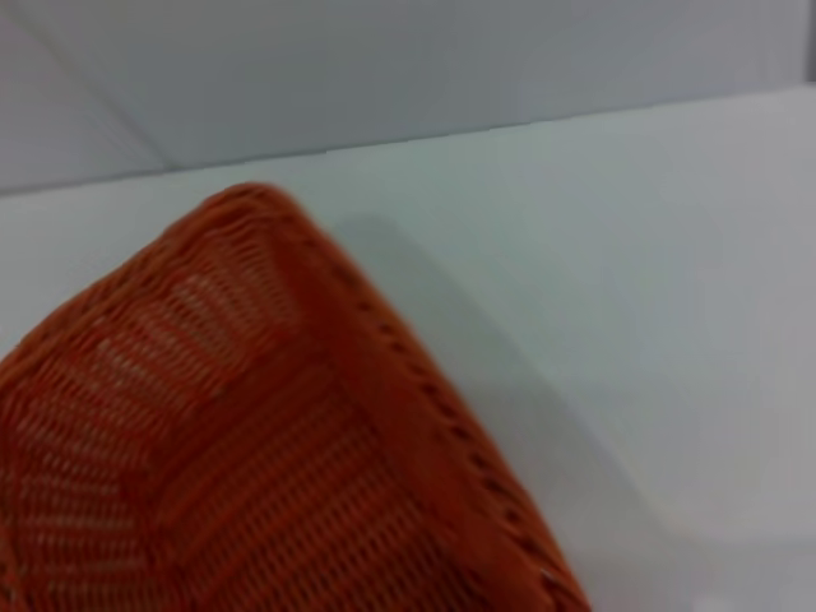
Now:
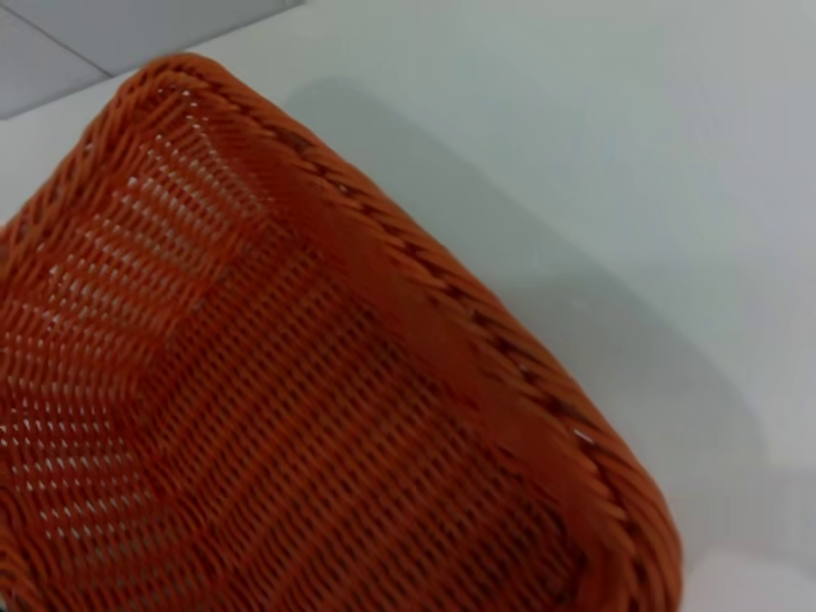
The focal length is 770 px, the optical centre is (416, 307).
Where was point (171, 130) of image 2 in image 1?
[238, 243]
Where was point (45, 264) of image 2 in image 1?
[98, 336]
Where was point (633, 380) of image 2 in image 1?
[597, 533]
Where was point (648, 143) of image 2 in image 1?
[637, 328]
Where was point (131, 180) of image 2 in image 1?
[193, 277]
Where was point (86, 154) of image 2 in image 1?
[161, 251]
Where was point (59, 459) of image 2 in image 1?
[68, 515]
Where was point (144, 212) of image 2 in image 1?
[196, 305]
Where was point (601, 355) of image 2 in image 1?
[572, 504]
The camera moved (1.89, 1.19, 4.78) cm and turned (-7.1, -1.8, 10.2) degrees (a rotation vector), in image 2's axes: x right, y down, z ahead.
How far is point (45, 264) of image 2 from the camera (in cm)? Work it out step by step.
Match in image 1: (98, 336)
Lens distortion: small
Without the rotation = (98, 336) rotated by (7.1, 1.8, -10.2) degrees = (128, 294)
Shift in x = 128 − 45 = 83 px
Pixels from centre = 128 − 416 = -288 px
Depth = (focal length × move right − pixels from centre × move ahead) / shift = (770 × 1.89 − (-288) × 4.78) / 83 = (1455.3 − (-1376.64)) / 83 = 2831.94 / 83 = 34.1 cm
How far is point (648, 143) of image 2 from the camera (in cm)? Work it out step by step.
Match in image 1: (637, 328)
Lens distortion: small
Without the rotation = (637, 328) rotated by (7.1, 1.8, -10.2) degrees = (657, 190)
Shift in y = 190 − 143 = 47 px
Pixels from centre = 190 − 307 = -117 px
Depth = (focal length × move down − pixels from centre × move ahead) / shift = (770 × 1.19 − (-117) × 4.78) / 47 = (916.3 − (-559.26)) / 47 = 1475.56 / 47 = 31.4 cm
